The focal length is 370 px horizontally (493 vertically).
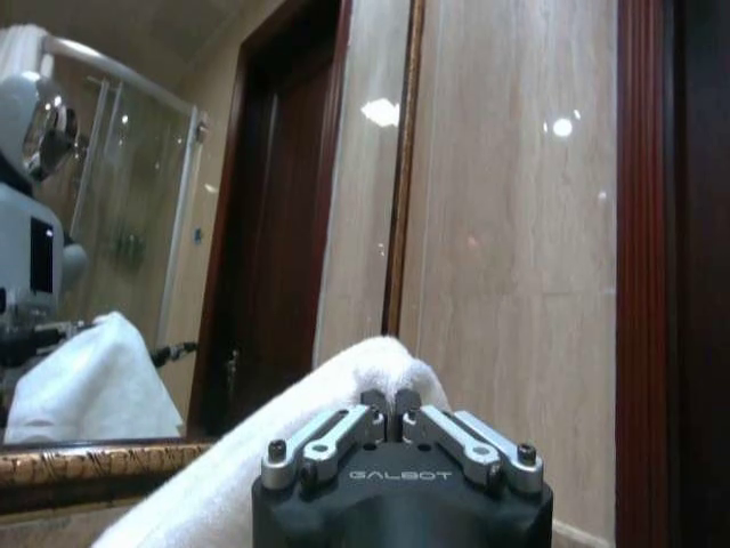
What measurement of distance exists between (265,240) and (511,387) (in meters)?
1.131

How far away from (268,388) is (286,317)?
20.2 centimetres

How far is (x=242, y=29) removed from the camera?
1733 mm

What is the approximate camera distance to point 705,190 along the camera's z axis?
2.002ft

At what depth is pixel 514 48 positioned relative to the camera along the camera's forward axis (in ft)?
2.563

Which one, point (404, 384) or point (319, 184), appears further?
point (319, 184)

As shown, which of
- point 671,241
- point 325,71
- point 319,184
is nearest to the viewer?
point 671,241

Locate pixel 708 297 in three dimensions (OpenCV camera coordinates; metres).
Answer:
(0.535, 0.022, 0.585)

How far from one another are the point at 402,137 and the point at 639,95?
0.414m

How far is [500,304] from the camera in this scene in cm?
71.6

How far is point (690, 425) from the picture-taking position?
0.560 metres

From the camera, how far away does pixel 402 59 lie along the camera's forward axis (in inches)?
38.29

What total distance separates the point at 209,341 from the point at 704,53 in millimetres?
1583

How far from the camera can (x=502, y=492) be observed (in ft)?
0.375

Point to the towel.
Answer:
(341, 384)

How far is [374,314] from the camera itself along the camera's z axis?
34.70 inches

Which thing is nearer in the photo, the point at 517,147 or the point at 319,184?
the point at 517,147

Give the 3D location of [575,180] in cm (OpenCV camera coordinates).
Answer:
(36.7, -13.0, 66.0)
